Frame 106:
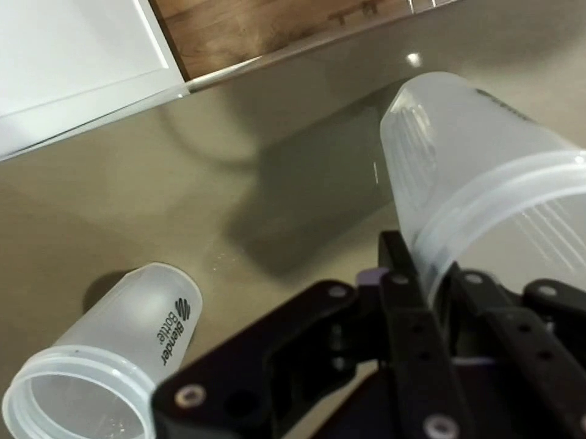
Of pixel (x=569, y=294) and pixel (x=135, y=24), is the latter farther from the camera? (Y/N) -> Y.
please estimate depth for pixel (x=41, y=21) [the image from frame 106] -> 28.9 in.
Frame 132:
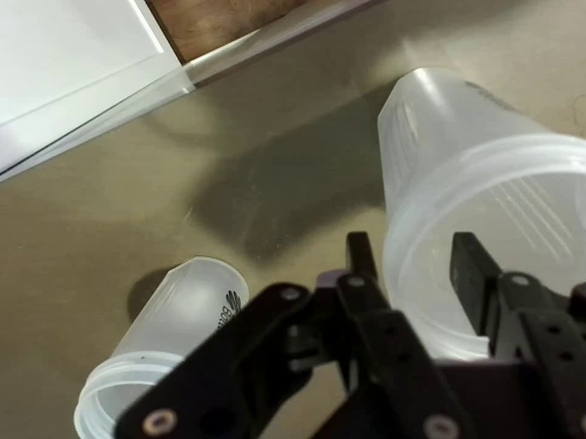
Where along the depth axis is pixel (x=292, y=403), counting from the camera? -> 18.1 in.
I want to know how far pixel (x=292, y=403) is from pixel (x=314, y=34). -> 13.9 in.
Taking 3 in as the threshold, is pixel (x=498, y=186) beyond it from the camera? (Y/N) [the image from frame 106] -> Y.
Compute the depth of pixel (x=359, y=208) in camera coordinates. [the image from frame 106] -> 13.5 in.
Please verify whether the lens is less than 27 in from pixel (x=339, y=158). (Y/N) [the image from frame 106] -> Y.
